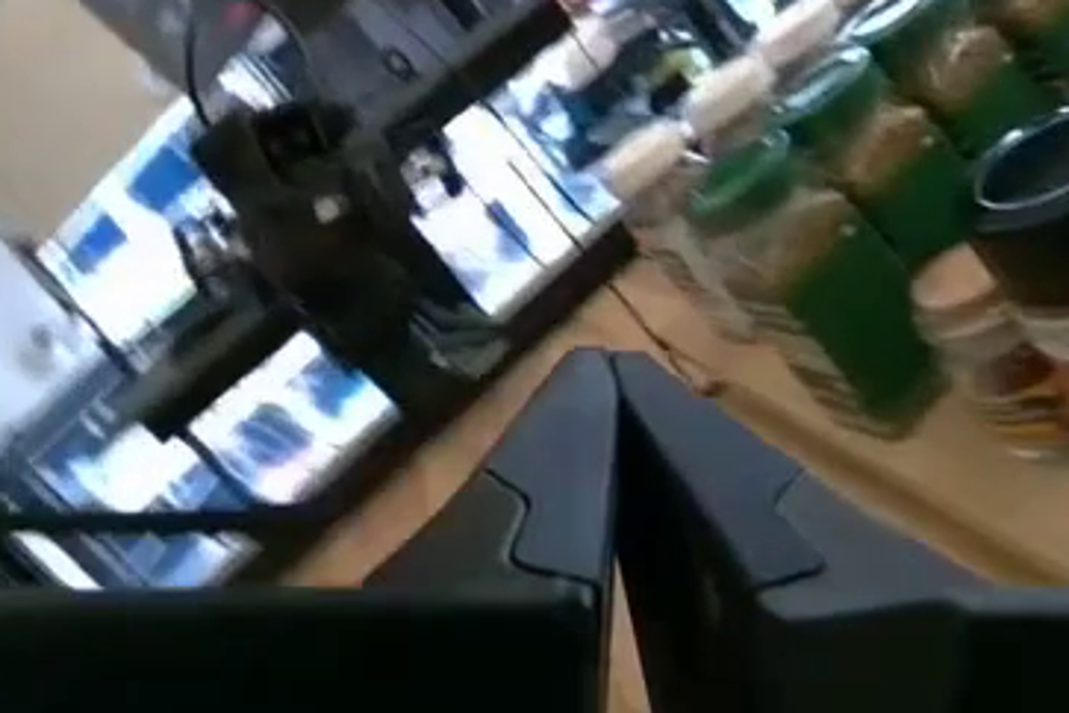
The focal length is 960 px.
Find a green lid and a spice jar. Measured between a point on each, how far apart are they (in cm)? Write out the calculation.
Green lid: at (749, 181), depth ≈ 31.3 cm
Spice jar: at (946, 57), depth ≈ 33.2 cm
Difference across the image ≈ 8.6 cm
Depth difference = 33.2 - 31.3 = 1.9 cm
Distance = √(difference across the image² + depth difference²) = √(8.6² + 1.9²) = 8.8 cm
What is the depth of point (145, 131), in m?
3.188
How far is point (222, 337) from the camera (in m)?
1.083
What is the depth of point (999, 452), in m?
0.293
